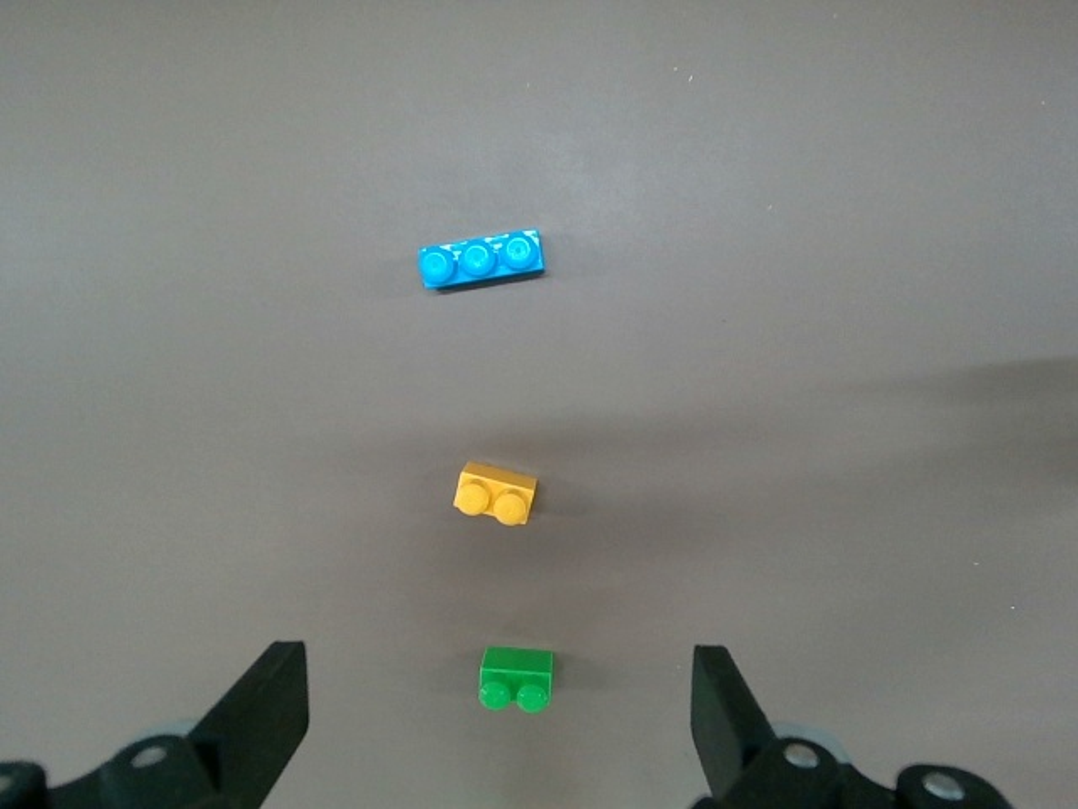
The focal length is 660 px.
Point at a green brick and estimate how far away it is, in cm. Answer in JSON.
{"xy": [514, 675], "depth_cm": 56.8}
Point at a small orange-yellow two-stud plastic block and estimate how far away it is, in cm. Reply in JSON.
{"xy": [489, 489], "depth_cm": 53.2}
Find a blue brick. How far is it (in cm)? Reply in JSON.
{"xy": [502, 257], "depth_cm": 49.3}
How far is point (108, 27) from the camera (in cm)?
51.6
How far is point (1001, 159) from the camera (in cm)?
51.0
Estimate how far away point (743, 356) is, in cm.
54.5
